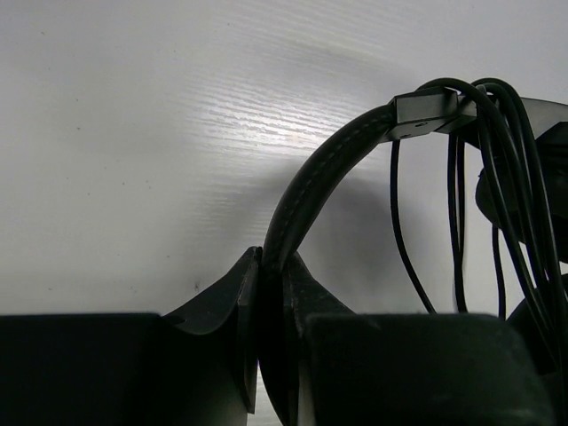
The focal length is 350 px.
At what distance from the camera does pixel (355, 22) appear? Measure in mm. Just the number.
219
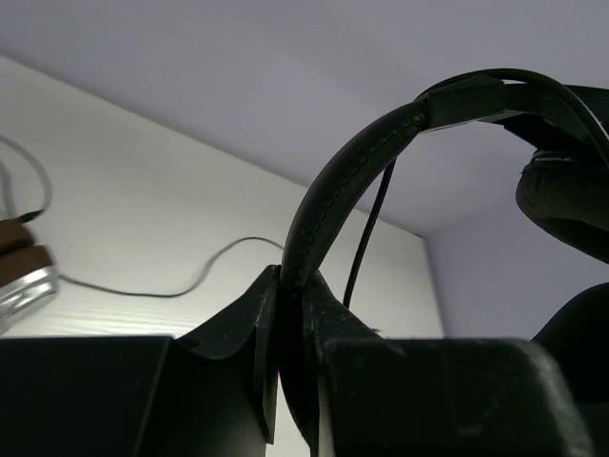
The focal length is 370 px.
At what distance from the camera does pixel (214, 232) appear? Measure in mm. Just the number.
547
